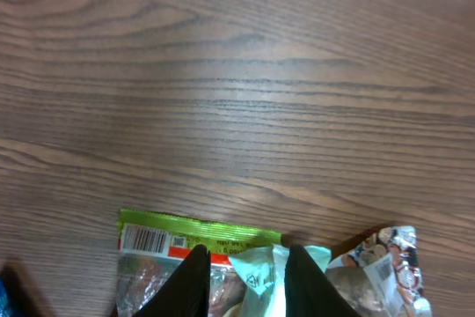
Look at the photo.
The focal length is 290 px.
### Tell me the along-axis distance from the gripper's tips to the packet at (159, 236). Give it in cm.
11.0 cm

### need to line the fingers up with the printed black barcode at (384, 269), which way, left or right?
right

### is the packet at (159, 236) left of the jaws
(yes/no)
yes

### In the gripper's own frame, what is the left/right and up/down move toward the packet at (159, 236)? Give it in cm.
6.8 cm to the left, then 8.6 cm down

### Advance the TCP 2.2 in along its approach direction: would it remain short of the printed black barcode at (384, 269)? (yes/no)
yes

